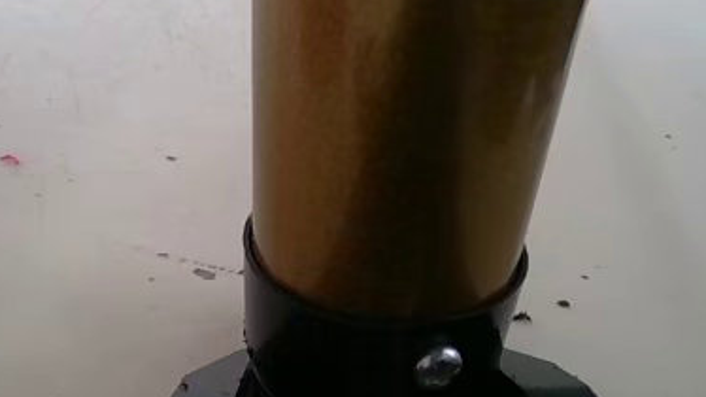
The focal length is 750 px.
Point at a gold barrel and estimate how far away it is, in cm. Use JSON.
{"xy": [418, 59], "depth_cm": 5.7}
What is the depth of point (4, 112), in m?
0.176
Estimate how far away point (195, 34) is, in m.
0.208
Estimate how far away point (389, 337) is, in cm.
7.1
